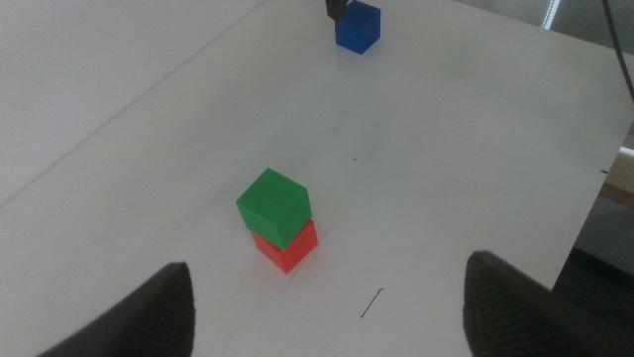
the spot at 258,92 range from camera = 73 centimetres
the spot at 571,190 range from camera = 52 centimetres
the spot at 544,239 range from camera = 49 centimetres
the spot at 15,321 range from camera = 52 centimetres
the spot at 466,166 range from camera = 56 centimetres
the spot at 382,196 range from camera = 55 centimetres
